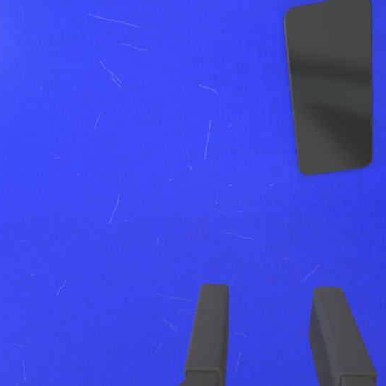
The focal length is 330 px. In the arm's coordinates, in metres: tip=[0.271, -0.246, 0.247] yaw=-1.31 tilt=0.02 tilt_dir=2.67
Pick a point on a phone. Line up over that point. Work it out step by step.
Phone: pixel (331, 84)
Where the gripper would land: (257, 140)
Gap right in the image ≈ 0.069 m
Gap up in the image ≈ 0.057 m
Image right, in the arm's axes = (cos(yaw), sin(yaw)) = (cos(-1.31), sin(-1.31)) = (0.258, -0.966)
Image up, in the arm's axes = (-sin(yaw), cos(yaw)) = (0.966, 0.258)
Move = gap right × image right + gap up × image up = 0.069 × (0.258, -0.966) + 0.057 × (0.966, 0.258) = (0.073, -0.052) m
Target = tip + move = (0.271, -0.246) + (0.073, -0.052) = (0.344, -0.298) m
Length of the move = √(0.073² + (-0.052)²) = 0.090 m
Lined up before the move (within 0.02 m)? 0.090 ≥ 0.02, so no
